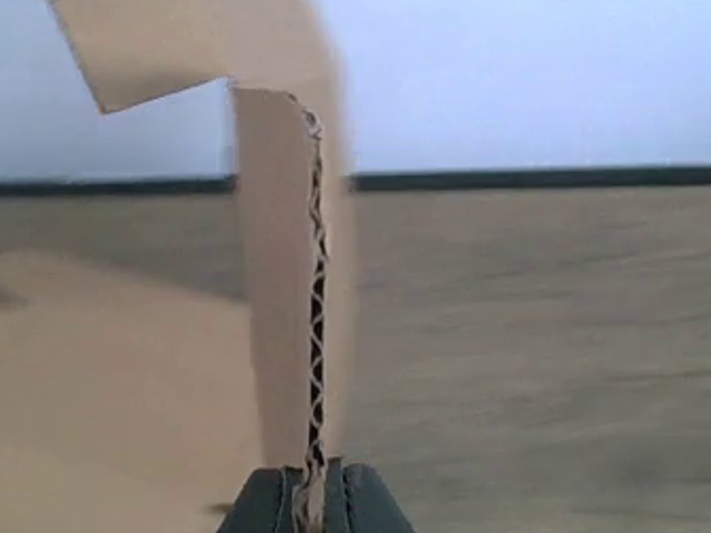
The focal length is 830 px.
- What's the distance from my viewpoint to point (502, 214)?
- 66.0 cm
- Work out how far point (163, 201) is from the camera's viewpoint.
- 63.3 cm
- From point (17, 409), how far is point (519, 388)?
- 32.7 cm
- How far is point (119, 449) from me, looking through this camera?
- 51.2 cm
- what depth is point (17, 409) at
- 51.6 cm
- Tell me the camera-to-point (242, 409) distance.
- 54.2 cm
